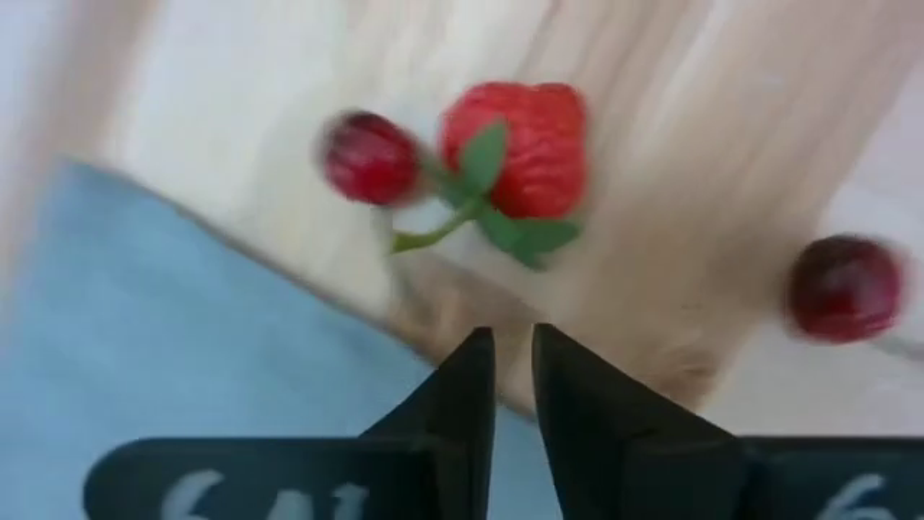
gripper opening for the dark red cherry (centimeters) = 2.2
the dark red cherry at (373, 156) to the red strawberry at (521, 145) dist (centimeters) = 3.4
